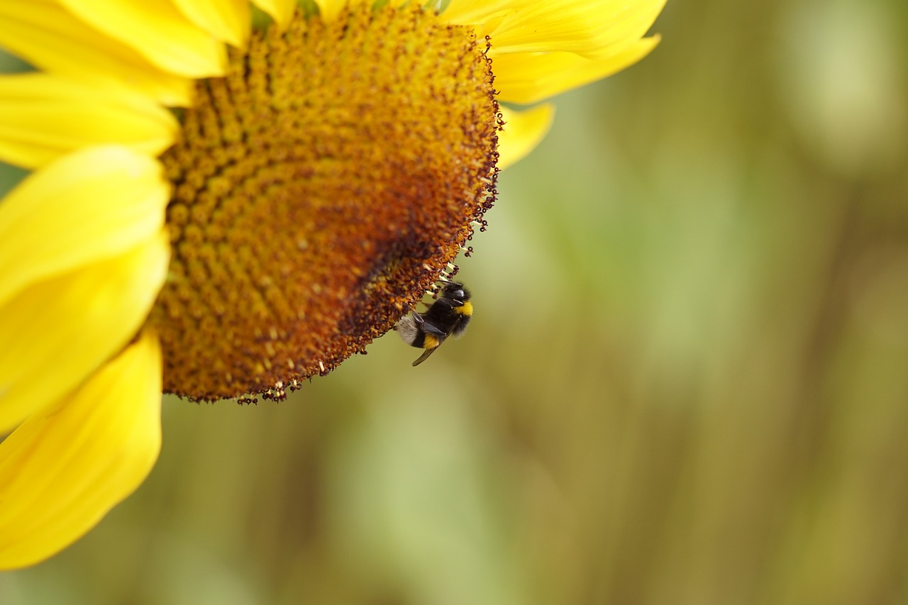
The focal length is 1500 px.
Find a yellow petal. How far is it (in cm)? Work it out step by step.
Pixel: (557, 71)
Edge pixels: (496, 84), (654, 47)
Size in pixels = √((654 − 496)² + (84 − 47)²) = 162 px
Real size ≈ 3.4 cm
Depth = focal length × real size / size in pixels = 1500 × 3.4 / 162 = 31.5 cm
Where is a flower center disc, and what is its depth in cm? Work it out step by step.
Pixel: (320, 196)
Edge pixels: (179, 394), (443, 23)
Size in pixels = √((443 − 179)² + (394 − 23)²) = 455 px
Real size ≈ 8.4 cm
Depth = focal length × real size / size in pixels = 1500 × 8.4 / 455 = 27.7 cm
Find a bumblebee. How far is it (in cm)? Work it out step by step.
Pixel: (438, 320)
Edge pixels: (408, 345), (469, 293)
Size in pixels = √((469 − 408)² + (345 − 293)²) = 80 px
Real size ≈ 1.9 cm
Depth = focal length × real size / size in pixels = 1500 × 1.9 / 80 = 35.6 cm
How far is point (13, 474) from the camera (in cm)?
26.5
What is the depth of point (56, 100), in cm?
24.3
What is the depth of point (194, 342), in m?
0.27
